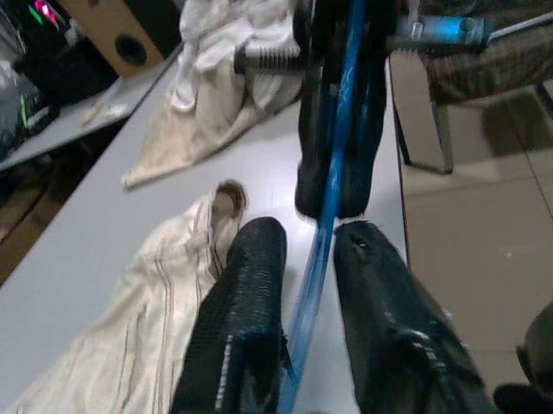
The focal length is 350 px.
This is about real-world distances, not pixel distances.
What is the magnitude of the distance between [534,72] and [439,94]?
0.247 m

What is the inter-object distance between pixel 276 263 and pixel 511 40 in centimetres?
117.2

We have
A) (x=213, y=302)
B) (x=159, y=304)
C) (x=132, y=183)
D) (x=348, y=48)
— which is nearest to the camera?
(x=213, y=302)

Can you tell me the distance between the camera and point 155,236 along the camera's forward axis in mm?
370

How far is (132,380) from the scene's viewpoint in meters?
0.288

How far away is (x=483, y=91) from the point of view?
3.457 ft

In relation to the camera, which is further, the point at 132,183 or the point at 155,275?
the point at 132,183

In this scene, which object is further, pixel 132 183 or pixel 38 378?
pixel 132 183

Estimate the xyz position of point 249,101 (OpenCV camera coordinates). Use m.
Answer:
(-0.049, -0.184, 0.583)

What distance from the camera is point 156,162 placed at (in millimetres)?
629

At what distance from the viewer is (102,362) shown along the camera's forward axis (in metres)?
0.324

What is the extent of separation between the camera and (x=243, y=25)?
57.2cm

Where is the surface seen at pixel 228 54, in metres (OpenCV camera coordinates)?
(-0.080, -0.251, 0.556)

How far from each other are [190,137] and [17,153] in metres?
1.008

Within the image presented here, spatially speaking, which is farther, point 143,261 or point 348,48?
point 143,261

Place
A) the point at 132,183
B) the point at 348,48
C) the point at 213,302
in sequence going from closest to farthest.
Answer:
1. the point at 213,302
2. the point at 348,48
3. the point at 132,183

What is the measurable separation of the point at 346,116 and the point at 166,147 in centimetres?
56.8

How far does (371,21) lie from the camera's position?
5.48 inches

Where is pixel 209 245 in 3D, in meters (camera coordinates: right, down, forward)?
(-0.064, 0.031, 0.326)

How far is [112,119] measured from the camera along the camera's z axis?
3.291ft

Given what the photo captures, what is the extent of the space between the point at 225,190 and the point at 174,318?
0.128 meters

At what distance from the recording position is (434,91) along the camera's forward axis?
1072 millimetres
